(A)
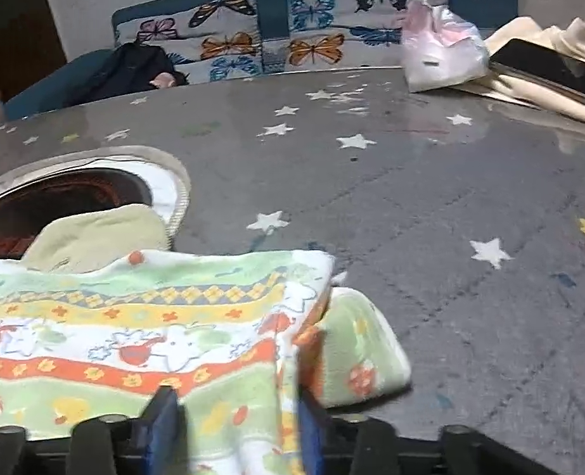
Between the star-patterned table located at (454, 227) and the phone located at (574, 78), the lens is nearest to the star-patterned table.
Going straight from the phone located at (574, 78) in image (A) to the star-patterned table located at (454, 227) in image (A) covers 0.273 metres.
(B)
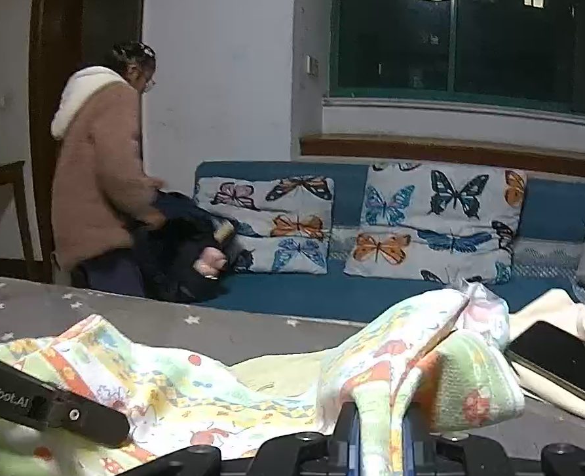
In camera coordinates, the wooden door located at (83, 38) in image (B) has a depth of 2.621 metres.
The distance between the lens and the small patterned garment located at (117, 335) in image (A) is 0.188 metres.
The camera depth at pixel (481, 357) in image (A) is 0.176 metres.
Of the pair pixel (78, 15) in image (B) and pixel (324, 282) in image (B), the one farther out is pixel (78, 15) in image (B).
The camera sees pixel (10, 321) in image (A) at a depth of 0.195 metres.
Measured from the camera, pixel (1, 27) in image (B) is 2.535 metres away.
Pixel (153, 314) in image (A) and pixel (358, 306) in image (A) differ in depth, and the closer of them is pixel (358, 306) in image (A).
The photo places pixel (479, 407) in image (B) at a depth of 0.137 metres.
